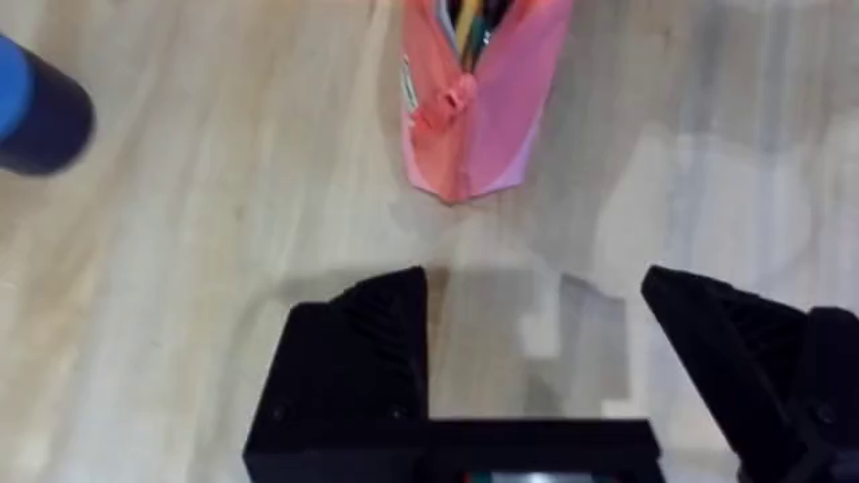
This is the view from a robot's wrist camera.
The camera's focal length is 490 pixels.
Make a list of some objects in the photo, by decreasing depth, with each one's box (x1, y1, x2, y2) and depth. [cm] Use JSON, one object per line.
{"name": "blue and black cylinder", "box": [0, 35, 95, 176], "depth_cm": 30.1}
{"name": "pink pencil case", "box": [401, 0, 574, 203], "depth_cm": 25.7}

